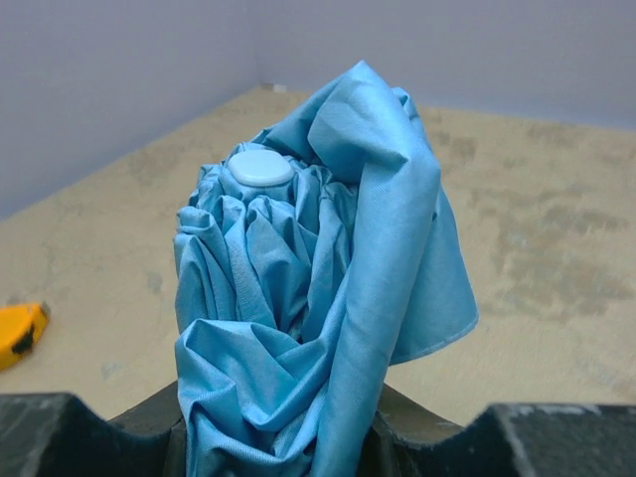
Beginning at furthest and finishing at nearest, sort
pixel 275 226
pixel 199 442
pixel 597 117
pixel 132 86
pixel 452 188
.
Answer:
pixel 132 86 > pixel 597 117 > pixel 452 188 > pixel 275 226 > pixel 199 442

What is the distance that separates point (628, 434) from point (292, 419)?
0.180ft

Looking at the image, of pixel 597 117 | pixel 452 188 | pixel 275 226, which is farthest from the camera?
pixel 597 117

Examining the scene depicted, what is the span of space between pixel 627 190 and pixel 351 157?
1.379 ft

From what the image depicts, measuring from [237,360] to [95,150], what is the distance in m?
0.629

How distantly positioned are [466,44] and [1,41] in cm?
57.0

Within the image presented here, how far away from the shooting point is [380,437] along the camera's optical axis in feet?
0.223

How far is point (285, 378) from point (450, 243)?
0.144ft

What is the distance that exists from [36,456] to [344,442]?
51mm

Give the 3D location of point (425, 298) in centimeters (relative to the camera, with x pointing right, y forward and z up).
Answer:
(2.2, 9.0, -1.2)

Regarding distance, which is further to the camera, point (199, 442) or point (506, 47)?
point (506, 47)

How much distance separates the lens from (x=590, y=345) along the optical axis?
0.282 m

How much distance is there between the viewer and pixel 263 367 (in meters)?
0.080

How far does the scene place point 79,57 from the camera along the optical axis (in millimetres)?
557

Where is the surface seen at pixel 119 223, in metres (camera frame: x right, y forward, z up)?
(-0.225, 0.474, 0.017)

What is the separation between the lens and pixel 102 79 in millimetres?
590

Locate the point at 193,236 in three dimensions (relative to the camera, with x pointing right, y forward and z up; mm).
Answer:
(-26, 89, 0)

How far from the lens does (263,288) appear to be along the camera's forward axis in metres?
0.089

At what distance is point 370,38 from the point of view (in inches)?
25.37

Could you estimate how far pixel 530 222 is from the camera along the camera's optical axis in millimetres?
389

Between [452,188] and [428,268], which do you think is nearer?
[428,268]

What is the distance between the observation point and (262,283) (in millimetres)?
89

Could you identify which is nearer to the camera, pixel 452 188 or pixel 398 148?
pixel 398 148
